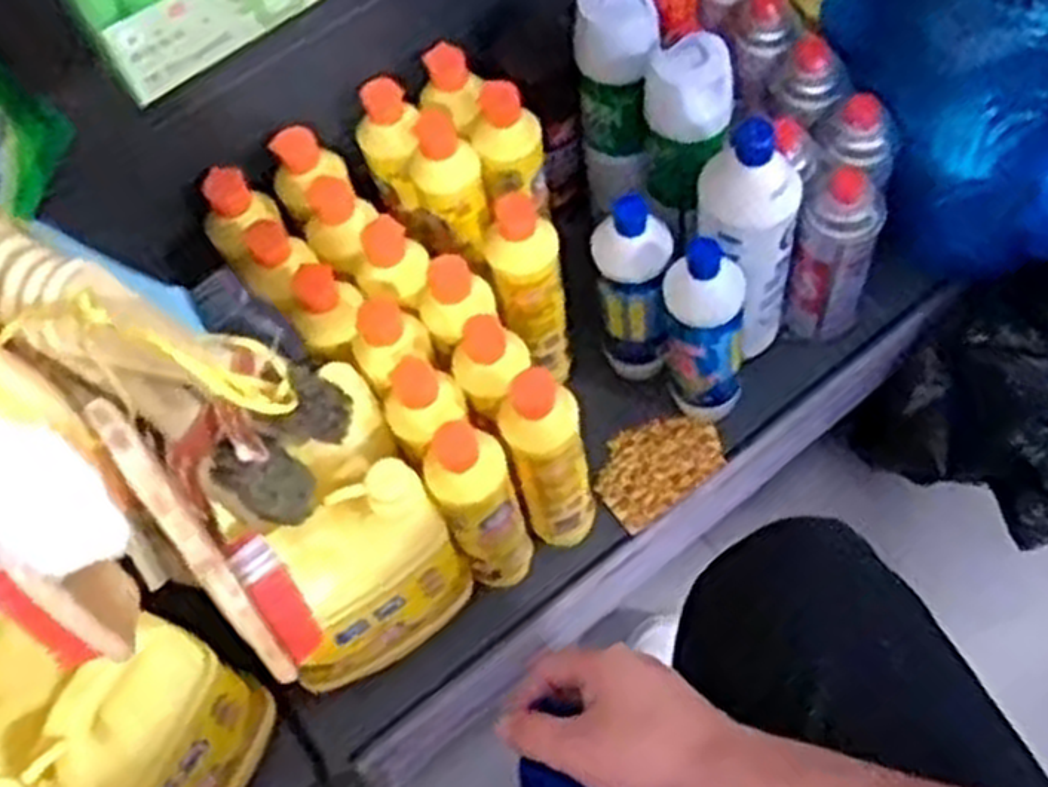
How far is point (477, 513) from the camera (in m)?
0.798
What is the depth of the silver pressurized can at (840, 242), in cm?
93.5
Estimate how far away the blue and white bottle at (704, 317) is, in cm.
89.7
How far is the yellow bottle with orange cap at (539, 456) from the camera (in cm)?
83.9
